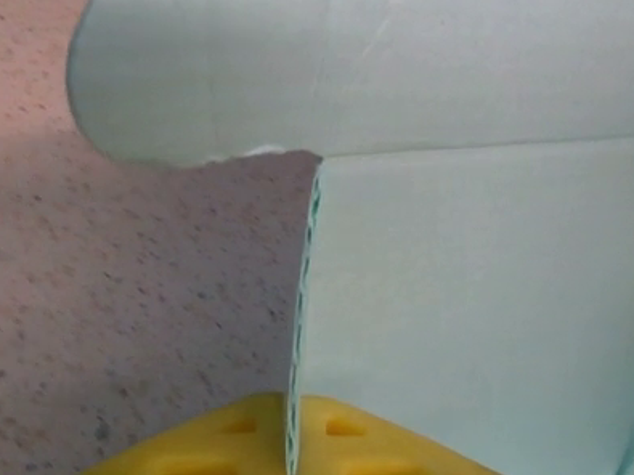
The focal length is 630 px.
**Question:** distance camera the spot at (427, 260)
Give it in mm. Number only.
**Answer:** 100

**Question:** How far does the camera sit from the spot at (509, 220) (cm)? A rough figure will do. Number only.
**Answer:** 10

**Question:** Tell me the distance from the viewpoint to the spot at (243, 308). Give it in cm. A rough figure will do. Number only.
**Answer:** 24

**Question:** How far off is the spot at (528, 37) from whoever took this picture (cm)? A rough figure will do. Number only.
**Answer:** 8

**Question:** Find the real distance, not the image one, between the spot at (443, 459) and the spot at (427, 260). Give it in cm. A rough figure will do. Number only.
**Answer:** 3

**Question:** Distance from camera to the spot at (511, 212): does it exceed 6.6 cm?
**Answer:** yes

